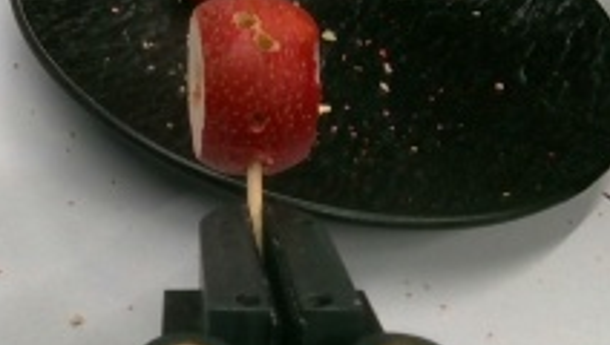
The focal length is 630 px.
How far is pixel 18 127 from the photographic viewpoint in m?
0.17

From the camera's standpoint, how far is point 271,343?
0.08 meters

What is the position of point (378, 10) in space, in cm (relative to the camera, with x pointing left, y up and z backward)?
(-2.5, 5.9, -24.4)

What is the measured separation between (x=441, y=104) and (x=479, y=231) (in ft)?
0.14

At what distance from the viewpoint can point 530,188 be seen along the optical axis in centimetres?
17.9

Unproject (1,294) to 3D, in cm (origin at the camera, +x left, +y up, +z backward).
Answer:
(7.1, -2.9, -13.6)

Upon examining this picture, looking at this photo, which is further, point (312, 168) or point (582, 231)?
point (582, 231)

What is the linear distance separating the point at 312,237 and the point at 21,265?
0.09 metres

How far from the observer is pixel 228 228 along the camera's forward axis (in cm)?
9.7

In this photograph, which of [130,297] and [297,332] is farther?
[130,297]

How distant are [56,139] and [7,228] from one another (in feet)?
0.11

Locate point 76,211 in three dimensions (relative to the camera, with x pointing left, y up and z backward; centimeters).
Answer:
(6.0, -1.0, -15.8)

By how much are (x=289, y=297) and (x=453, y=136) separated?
132 mm

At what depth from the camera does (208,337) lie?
0.07m

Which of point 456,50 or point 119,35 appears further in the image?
point 456,50

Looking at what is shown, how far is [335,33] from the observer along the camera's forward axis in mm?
227

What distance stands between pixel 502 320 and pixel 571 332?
1.9 centimetres

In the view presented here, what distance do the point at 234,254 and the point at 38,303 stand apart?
73mm

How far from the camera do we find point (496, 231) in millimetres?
195

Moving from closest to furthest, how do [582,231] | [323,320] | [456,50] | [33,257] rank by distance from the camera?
[323,320], [33,257], [582,231], [456,50]

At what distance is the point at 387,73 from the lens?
0.22 metres

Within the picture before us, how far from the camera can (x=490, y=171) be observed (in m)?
0.19

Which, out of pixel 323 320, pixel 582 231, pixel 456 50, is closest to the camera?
pixel 323 320
